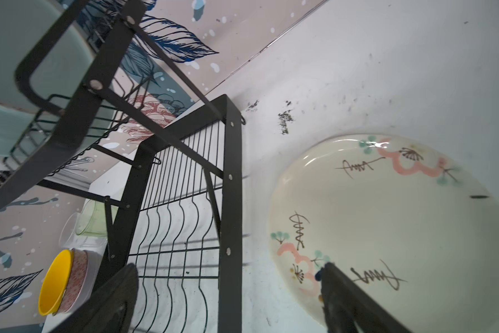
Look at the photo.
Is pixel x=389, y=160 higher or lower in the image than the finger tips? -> Higher
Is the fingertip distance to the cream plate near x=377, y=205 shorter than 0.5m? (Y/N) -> Y
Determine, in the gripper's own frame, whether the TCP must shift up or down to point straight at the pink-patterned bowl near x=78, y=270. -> Down
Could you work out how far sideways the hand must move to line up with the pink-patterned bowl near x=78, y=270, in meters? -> Left: 0.306m
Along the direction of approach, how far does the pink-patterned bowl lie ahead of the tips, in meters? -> 0.193m
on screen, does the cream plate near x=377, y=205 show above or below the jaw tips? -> Above
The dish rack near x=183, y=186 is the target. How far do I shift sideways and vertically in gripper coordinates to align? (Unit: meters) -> Left: 0.093m, down: 0.127m
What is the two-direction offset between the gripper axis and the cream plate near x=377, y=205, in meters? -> Right: 0.160m, down: 0.039m
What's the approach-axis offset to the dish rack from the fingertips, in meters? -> 0.270m
